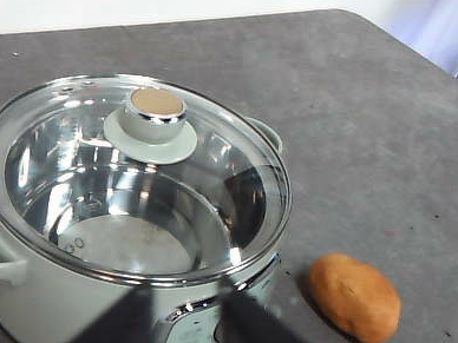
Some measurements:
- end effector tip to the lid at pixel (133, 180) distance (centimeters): 39.3
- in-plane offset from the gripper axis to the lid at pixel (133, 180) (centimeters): left 5.1, then down 10.7
